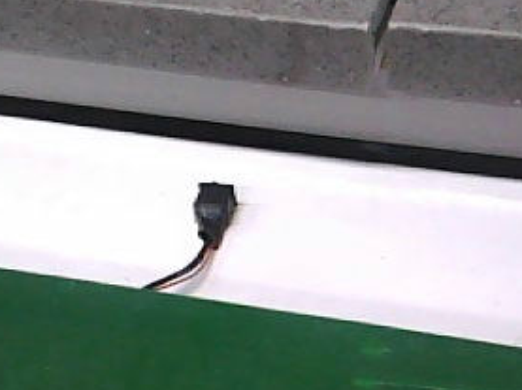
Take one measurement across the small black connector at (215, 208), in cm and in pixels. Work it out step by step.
Real span ≈ 3.7 cm
Opposite edges: (215, 183), (215, 247)
Apparent span = 247 - 183 = 64 px
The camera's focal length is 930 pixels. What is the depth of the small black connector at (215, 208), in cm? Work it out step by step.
Depth = focal length * real span / apparent span = 930 * 3.7 / 64 = 53.8 cm
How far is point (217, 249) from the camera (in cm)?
50.3
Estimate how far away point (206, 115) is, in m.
0.564
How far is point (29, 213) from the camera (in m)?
0.536
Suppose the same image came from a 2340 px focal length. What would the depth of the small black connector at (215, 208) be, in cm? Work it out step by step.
Depth = focal length * real span / apparent span = 2340 * 3.7 / 64 = 135.3 cm
